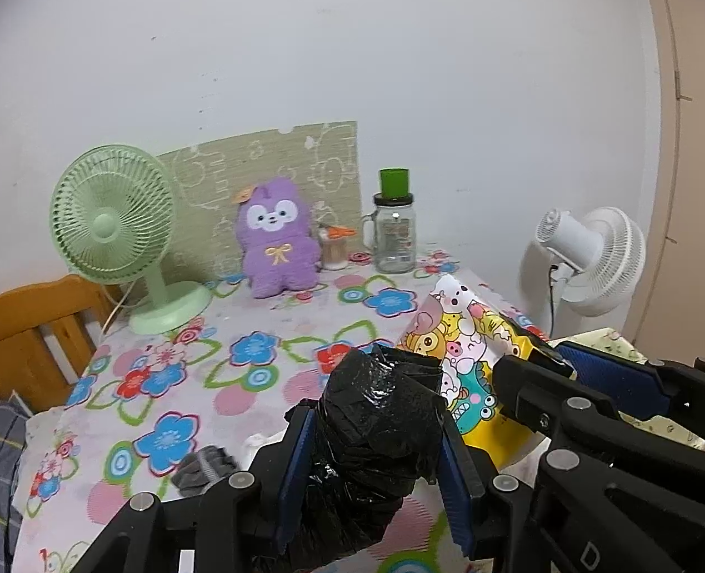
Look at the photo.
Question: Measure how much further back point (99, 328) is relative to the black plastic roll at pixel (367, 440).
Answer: Point (99, 328) sits 22.0 inches further back.

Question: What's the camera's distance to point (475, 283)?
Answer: Roughly 22.3 inches from the viewpoint.

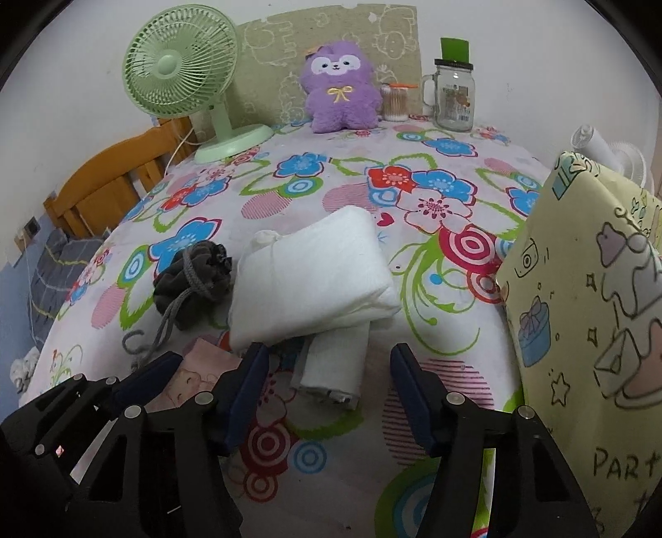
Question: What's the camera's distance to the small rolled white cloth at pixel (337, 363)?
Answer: Roughly 4.2 inches from the viewpoint.

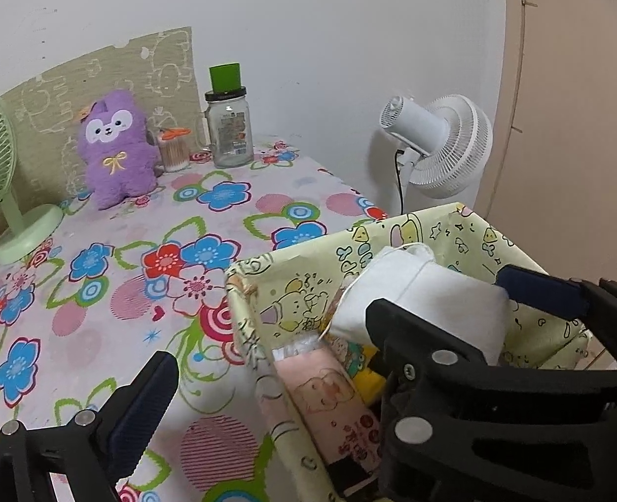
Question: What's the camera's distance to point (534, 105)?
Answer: Roughly 29.4 inches from the viewpoint.

